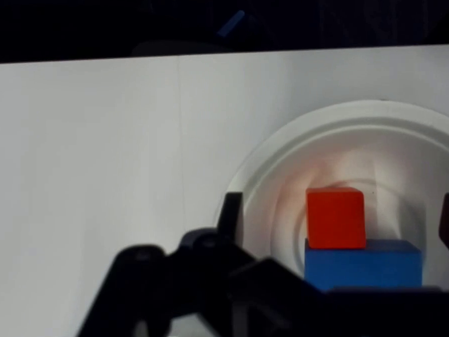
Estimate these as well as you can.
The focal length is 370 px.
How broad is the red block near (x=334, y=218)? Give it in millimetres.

Roughly 30 millimetres.

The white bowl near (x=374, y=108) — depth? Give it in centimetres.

Roughly 19.4 centimetres.

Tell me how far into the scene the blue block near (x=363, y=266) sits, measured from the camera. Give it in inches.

Roughly 7.6 inches.

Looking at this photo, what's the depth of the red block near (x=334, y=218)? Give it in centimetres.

Roughly 19.7 centimetres.

